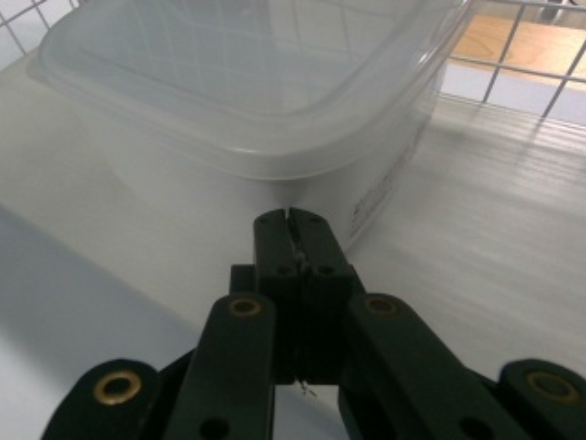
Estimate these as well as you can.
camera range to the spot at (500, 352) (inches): 4.9
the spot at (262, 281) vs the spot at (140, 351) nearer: spot at (262, 281)
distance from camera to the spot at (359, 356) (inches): 2.6
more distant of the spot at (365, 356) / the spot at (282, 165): spot at (282, 165)
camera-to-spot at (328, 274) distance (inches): 3.0
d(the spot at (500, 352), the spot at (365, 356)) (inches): 3.2
